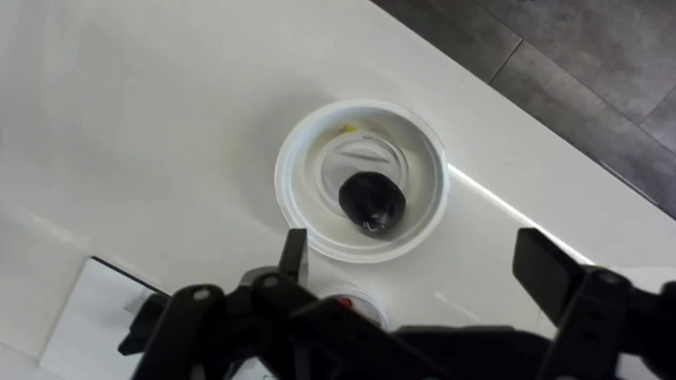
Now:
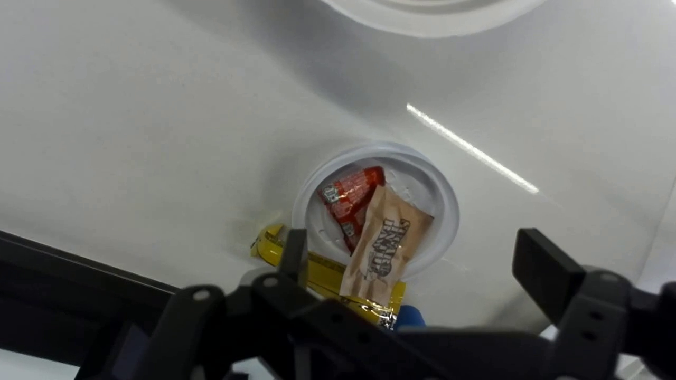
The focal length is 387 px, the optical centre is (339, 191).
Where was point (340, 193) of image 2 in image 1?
hidden
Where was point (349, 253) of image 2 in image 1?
hidden
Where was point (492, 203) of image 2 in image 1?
[421, 319]
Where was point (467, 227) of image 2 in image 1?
hidden
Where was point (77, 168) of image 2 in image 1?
[219, 281]
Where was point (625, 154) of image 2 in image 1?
[500, 302]
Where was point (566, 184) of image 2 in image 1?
[465, 314]
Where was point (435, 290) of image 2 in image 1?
hidden
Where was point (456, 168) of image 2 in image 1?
[397, 299]
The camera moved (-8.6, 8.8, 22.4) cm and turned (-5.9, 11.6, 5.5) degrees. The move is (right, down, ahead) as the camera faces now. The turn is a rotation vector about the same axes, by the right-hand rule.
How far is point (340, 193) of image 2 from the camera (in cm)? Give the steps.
Match in image 1: hidden, so can't triangulate
Depth ≈ 20.4 cm
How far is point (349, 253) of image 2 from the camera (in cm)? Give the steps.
Match in image 1: hidden, so can't triangulate
Depth ≈ 21.9 cm
